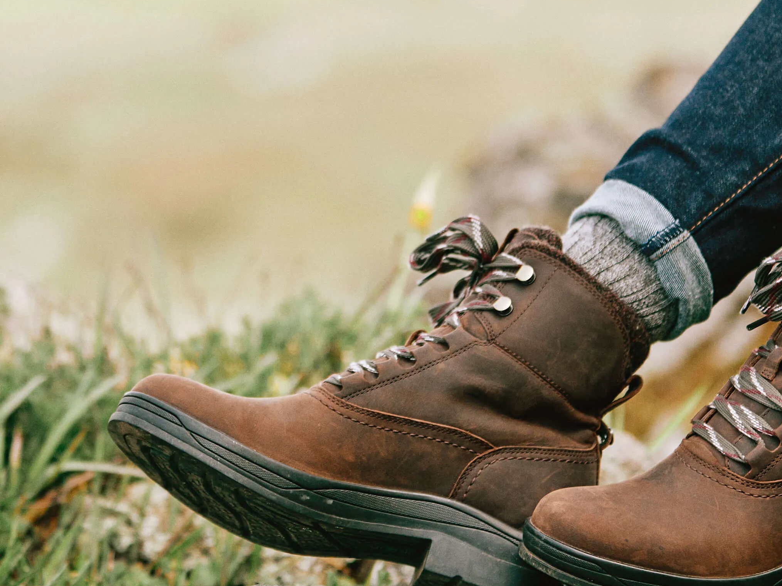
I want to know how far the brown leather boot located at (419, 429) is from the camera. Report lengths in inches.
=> 37.4 inches
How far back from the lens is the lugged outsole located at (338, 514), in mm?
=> 927 millimeters
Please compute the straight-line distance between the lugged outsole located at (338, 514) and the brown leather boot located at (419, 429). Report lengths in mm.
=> 69 millimeters
